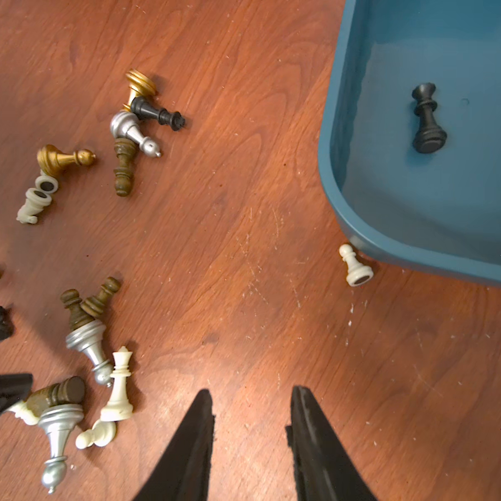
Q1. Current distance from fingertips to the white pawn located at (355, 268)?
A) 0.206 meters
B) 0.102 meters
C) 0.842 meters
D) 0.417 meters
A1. B) 0.102 meters

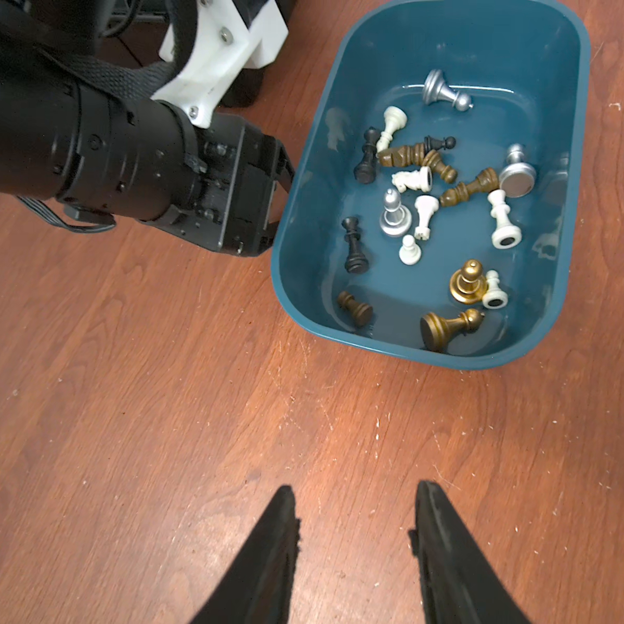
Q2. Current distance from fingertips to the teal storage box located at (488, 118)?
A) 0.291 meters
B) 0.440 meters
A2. A) 0.291 meters

